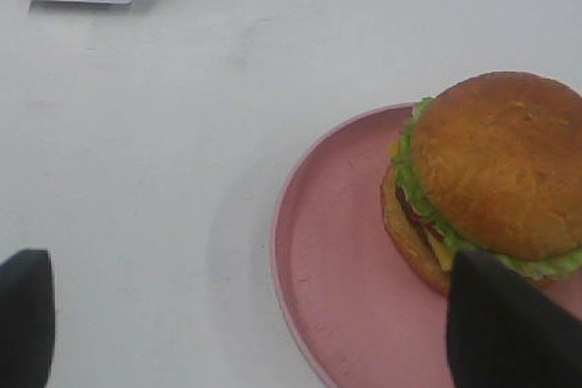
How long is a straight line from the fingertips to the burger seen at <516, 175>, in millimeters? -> 219 millimeters
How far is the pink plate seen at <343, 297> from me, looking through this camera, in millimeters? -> 368 millimeters
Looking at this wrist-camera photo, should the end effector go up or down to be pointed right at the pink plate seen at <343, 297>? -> down
